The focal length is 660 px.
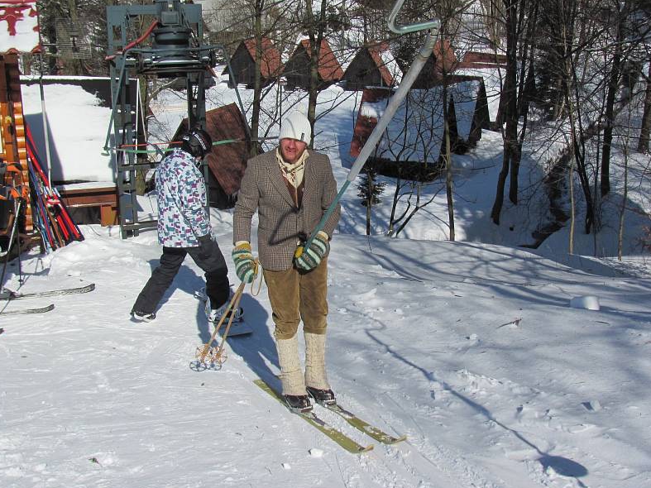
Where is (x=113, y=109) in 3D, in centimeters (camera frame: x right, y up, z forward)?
(-293, 186, 917)

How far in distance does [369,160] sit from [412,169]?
12.4 feet

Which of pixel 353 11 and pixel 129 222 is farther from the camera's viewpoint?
pixel 353 11

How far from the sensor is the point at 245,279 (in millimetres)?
4050

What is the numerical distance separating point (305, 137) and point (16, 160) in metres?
6.61

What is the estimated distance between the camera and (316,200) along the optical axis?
4137 millimetres

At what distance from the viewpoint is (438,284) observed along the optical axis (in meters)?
7.46

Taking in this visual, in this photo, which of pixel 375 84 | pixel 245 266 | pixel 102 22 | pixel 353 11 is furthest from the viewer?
pixel 375 84

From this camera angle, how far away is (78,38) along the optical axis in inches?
1033

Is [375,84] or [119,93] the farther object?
[375,84]

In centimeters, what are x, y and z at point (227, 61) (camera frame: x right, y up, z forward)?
(-128, 237, 861)

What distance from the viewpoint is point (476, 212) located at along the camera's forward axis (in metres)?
23.5

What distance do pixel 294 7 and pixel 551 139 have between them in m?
9.01

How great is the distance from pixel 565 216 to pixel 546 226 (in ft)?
2.82

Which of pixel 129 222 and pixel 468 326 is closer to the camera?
pixel 468 326

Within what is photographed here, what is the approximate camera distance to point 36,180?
9.24m

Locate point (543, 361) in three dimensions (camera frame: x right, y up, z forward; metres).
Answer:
(1.56, -0.84, 4.75)

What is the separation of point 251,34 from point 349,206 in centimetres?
775

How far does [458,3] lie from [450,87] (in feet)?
20.1

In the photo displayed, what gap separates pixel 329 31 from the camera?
16969mm

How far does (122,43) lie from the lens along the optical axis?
31.8ft

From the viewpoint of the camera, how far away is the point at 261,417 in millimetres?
4152

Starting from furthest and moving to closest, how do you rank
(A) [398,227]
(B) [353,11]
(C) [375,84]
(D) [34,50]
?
1. (C) [375,84]
2. (A) [398,227]
3. (B) [353,11]
4. (D) [34,50]
